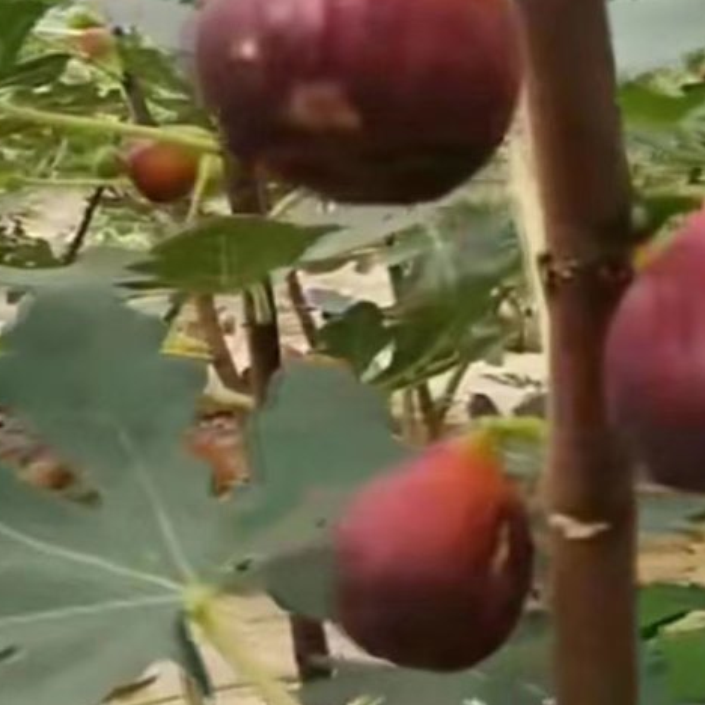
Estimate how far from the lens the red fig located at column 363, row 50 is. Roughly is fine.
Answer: 44cm
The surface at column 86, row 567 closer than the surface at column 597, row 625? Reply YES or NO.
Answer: NO
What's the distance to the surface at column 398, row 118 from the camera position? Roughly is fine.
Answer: 44cm
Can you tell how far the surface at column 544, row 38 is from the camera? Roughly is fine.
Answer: 48cm
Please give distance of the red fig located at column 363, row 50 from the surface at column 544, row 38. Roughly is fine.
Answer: 5cm
